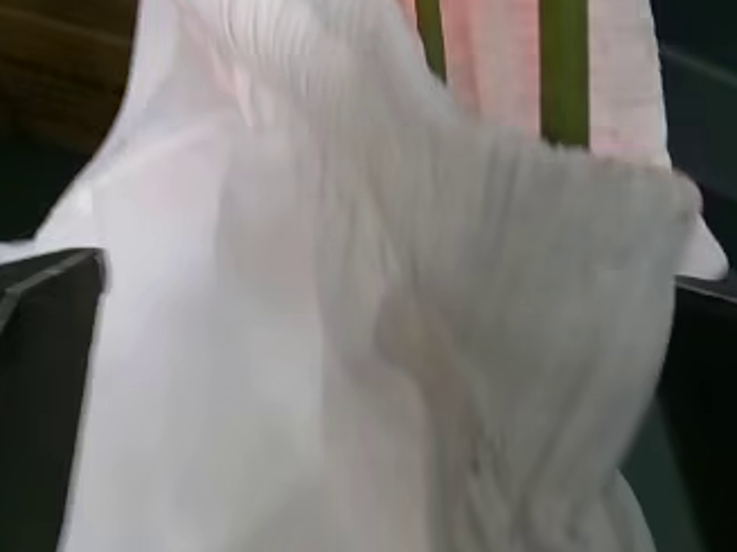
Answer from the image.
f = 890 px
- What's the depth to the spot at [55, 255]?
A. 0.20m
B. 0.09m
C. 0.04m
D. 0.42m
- B
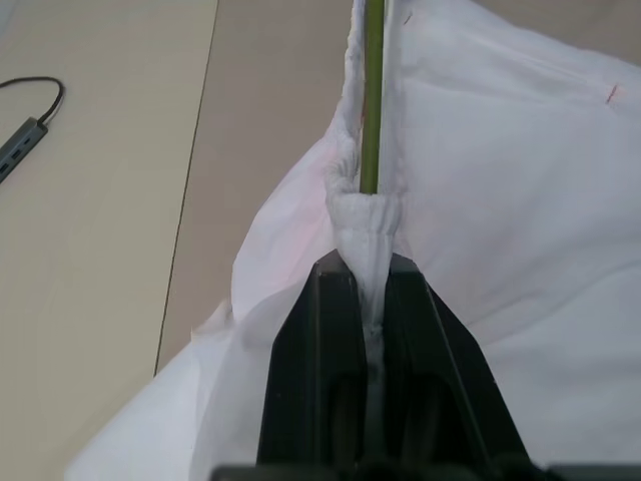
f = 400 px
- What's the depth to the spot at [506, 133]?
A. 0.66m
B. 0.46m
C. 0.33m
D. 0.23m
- D
